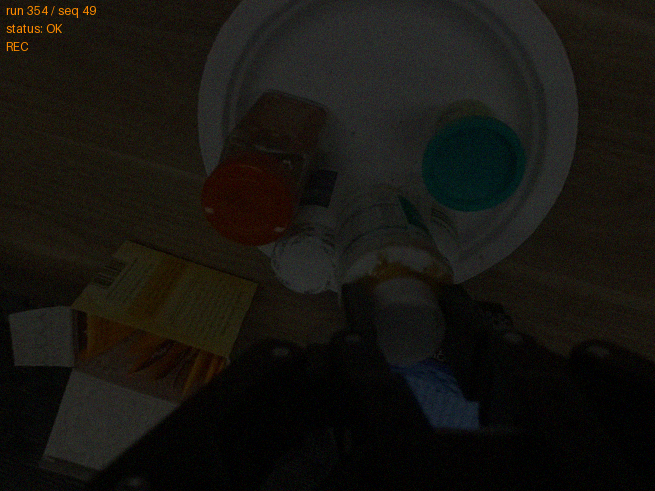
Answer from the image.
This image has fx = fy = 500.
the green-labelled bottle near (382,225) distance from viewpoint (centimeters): 19.1
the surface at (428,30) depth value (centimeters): 27.7
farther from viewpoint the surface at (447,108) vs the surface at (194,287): surface at (194,287)
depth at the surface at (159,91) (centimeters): 32.1
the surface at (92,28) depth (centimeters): 30.5
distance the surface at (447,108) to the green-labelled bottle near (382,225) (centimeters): 13.4
